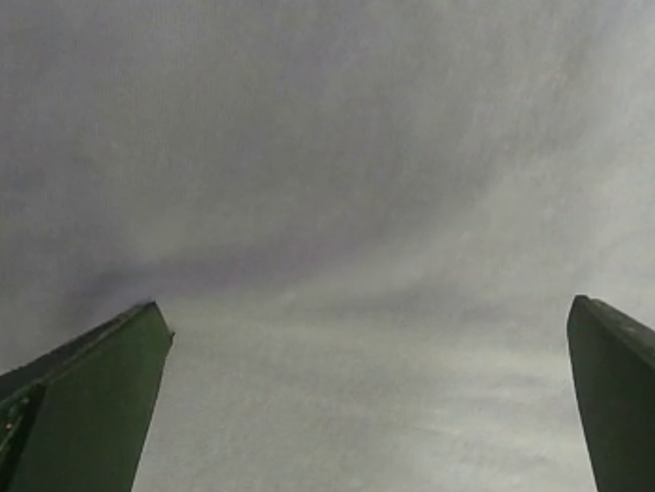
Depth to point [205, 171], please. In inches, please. 5.9
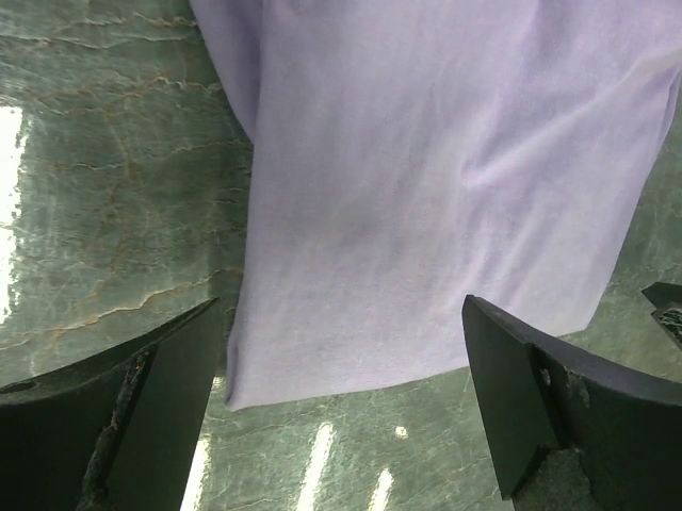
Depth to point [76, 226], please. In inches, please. 5.8
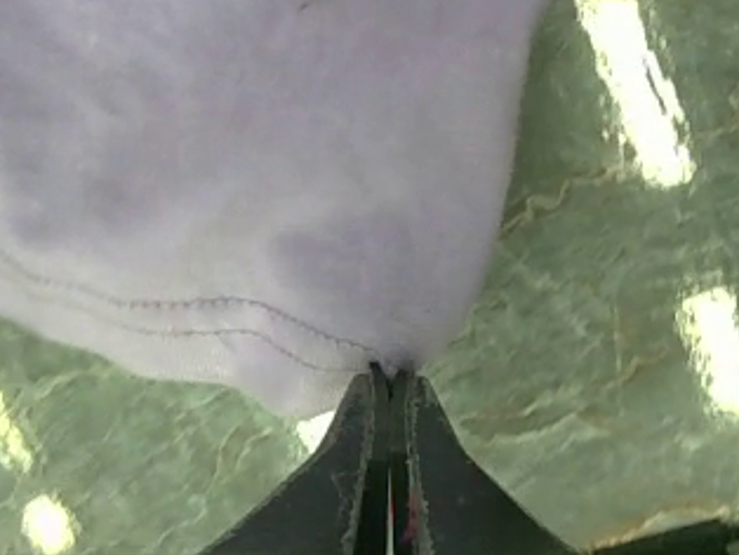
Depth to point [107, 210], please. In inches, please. 7.5
